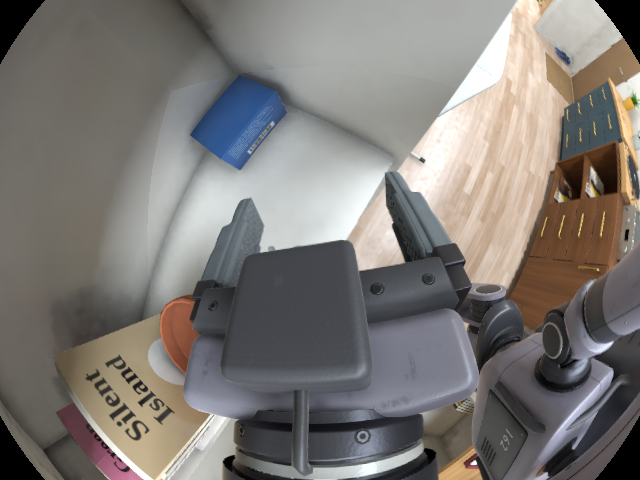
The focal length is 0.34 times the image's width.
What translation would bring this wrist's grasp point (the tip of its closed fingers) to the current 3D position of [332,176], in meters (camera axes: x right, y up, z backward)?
(0.015, 0.046, -0.095)

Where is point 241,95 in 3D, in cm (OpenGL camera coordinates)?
(-9.3, 17.2, -21.1)

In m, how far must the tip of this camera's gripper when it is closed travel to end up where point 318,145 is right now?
0.129

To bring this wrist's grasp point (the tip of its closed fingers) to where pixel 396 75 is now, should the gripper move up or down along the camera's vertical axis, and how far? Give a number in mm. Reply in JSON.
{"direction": "up", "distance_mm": 82}

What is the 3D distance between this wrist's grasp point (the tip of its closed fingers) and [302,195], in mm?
104

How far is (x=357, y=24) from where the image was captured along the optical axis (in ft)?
0.273

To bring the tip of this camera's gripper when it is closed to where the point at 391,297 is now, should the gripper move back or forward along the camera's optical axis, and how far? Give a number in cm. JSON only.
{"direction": "back", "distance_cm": 9.1}

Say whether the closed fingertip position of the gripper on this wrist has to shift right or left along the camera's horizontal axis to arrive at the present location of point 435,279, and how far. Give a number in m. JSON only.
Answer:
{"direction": "right", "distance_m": 0.038}

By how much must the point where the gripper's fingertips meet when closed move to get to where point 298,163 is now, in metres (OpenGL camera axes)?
(-0.026, 0.064, -0.099)

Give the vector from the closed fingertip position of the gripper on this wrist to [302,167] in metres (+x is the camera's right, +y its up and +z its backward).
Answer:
(-0.021, 0.058, -0.099)

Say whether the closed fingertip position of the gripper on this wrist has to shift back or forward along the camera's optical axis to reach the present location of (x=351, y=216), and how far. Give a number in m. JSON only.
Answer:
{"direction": "forward", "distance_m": 0.093}

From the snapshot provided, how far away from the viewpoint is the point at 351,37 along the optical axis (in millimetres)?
97

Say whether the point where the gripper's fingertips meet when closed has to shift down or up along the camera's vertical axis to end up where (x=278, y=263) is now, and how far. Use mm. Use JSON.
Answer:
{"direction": "down", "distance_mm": 35}

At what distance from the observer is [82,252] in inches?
5.55

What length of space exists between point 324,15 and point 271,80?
14.2 cm

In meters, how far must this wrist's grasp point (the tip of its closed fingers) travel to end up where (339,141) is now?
0.132

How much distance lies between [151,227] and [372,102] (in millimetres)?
308

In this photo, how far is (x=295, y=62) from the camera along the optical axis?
152 mm

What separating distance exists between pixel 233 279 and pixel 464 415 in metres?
2.158

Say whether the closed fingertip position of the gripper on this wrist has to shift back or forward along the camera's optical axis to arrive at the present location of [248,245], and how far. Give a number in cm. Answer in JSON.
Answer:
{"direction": "back", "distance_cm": 1.9}
